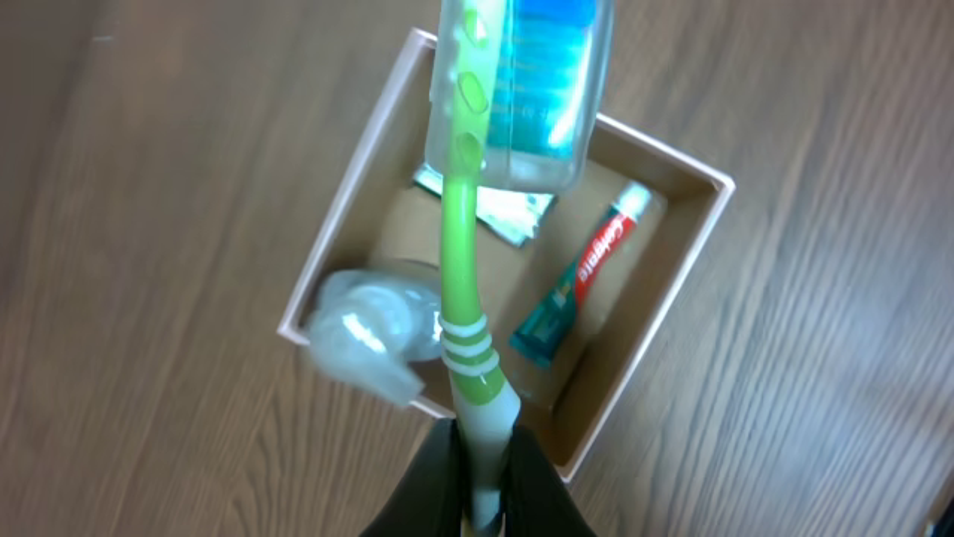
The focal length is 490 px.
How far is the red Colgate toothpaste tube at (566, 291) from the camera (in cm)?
35.1
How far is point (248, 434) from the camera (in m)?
0.394
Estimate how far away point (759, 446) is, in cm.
35.8
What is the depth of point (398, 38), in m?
0.356
